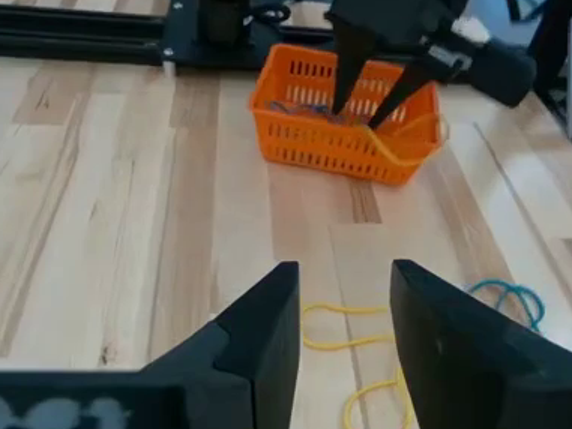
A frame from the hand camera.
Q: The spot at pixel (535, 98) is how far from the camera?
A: ~547 mm
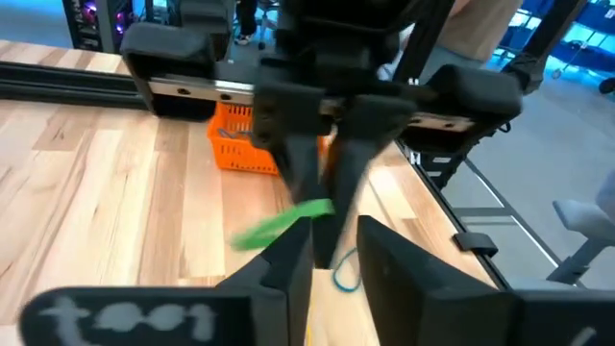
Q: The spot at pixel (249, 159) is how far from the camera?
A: ~410 mm
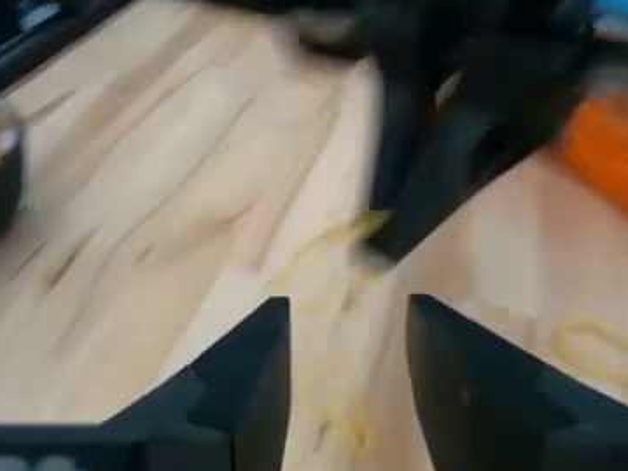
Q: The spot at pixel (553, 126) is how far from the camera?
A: ~184 mm
